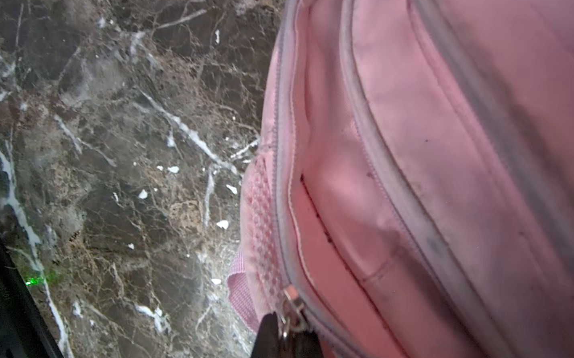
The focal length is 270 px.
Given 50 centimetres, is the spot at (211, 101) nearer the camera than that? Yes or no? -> yes
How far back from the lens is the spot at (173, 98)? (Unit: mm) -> About 202 millimetres.
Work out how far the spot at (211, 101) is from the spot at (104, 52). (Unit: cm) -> approx 11.4 centimetres
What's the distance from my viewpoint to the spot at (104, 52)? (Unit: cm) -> Looks like 22.3 centimetres.
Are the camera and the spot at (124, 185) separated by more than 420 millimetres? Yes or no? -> no
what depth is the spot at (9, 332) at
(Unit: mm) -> Roughly 214 millimetres from the viewpoint.
